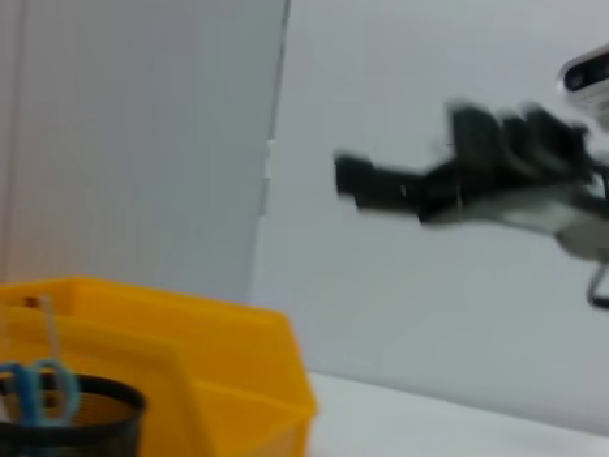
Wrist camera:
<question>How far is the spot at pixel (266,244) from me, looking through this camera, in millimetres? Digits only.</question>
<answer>909</answer>
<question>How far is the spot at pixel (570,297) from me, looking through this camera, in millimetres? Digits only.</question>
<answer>808</answer>
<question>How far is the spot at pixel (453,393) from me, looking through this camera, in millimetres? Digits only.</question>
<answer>848</answer>
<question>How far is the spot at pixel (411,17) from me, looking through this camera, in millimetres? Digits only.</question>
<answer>849</answer>
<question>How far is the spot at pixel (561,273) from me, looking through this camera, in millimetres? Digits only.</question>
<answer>809</answer>
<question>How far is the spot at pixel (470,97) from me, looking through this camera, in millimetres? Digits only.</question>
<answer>832</answer>
